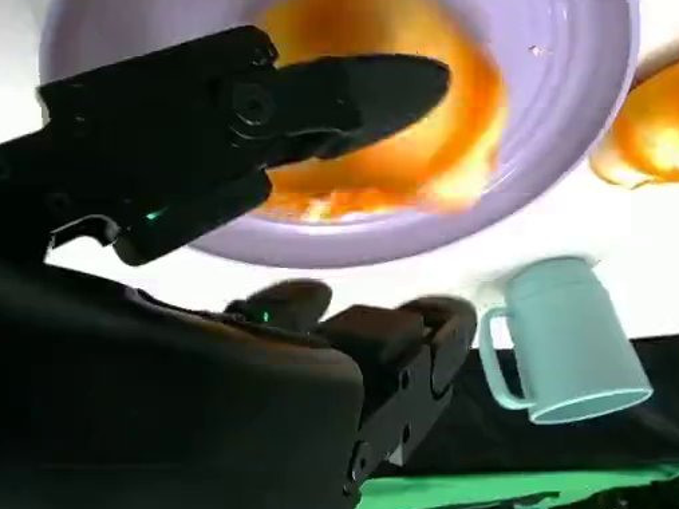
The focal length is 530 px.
Estimate depth: the spot at pixel (x=537, y=342).
A. 2.785 m B. 0.677 m C. 0.334 m D. 1.373 m
C
distance from camera to the spot at pixel (x=489, y=462)?
A. 0.371 m B. 0.763 m
B
From the camera, how far is the spot at pixel (x=561, y=377)?
A. 0.171 m B. 0.315 m
B
